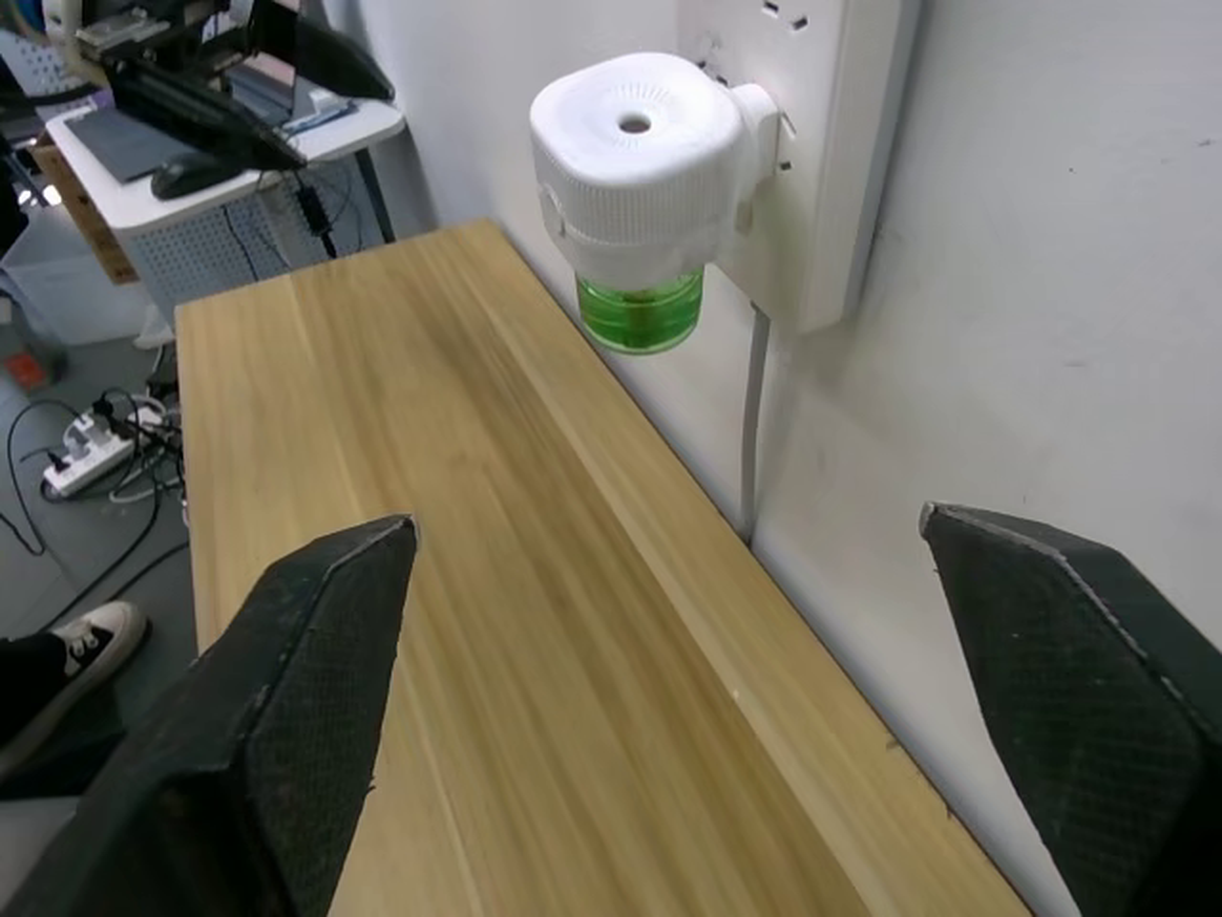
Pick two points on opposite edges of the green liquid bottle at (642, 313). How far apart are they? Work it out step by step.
Physical size ≈ 3.6 cm
Opposite edges: (583, 318), (699, 310)
Apparent size = √((699 − 583)² + (318 − 310)²) = 116 px
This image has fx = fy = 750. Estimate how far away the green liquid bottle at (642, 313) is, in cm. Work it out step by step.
Distance = focal length × physical size ÷ apparent size = 750 × 3.6 ÷ 116 = 23.3 cm
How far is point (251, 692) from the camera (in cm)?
6.1
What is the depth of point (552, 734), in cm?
35.6
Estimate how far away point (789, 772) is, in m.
0.332
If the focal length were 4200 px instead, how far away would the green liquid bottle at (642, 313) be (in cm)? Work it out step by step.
Distance = focal length × physical size ÷ apparent size = 4200 × 3.6 ÷ 116 = 130.3 cm
